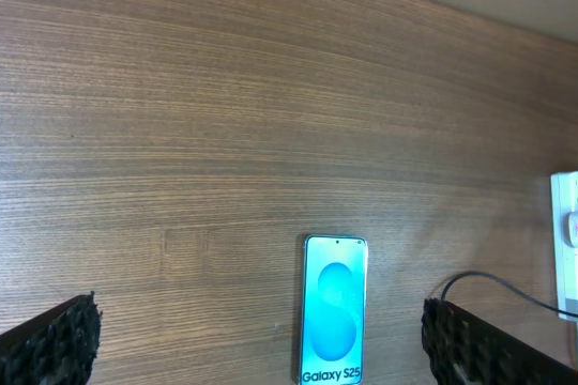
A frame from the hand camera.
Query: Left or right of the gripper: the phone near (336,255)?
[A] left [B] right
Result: B
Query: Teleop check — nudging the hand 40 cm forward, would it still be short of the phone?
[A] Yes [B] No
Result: B
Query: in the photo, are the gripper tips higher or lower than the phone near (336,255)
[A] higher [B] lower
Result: B
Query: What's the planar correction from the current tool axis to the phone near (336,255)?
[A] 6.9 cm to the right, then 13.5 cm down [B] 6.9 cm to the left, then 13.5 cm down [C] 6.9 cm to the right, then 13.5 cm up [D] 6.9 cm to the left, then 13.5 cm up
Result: A
